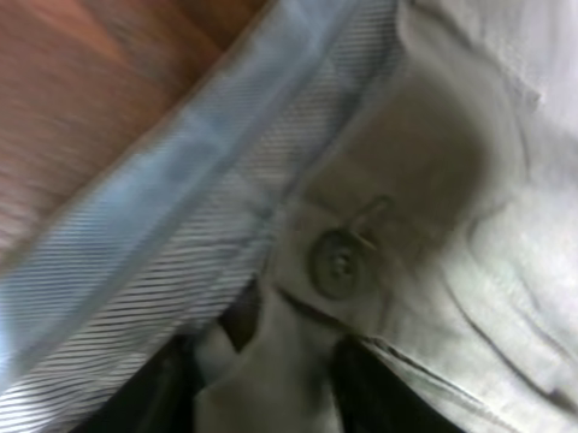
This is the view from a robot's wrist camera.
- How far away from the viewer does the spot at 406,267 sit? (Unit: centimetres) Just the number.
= 12.2
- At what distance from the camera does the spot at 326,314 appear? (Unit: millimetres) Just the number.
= 113
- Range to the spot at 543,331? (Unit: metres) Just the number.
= 0.151
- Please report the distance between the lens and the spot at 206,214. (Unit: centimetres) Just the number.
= 10.0
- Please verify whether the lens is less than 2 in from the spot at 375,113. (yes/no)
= no
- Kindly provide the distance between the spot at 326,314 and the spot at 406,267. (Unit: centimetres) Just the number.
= 2.9
